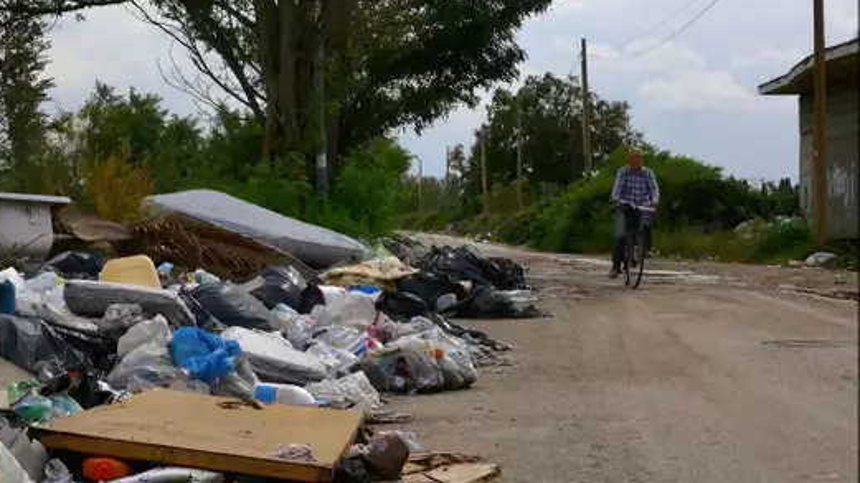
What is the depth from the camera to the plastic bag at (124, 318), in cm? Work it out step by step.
Edges: (100, 331), (138, 304)
Physical span across the view ≈ 30.5 cm
Span in pixels = √((138 - 100)² + (331 - 304)²) = 47 px
Focal length ≈ 1110 px
Distance from the camera = focal length · physical span / span in pixels = 1110 · 30.5 / 47 = 720.3 cm
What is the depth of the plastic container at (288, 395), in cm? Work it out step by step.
Edges: (252, 396), (315, 399)
Physical span across the view ≈ 33.6 cm
Span in pixels = √((315 - 252)² + (399 - 396)²) = 63 px
Distance from the camera = focal length · physical span / span in pixels = 1110 · 33.6 / 63 = 592.0 cm
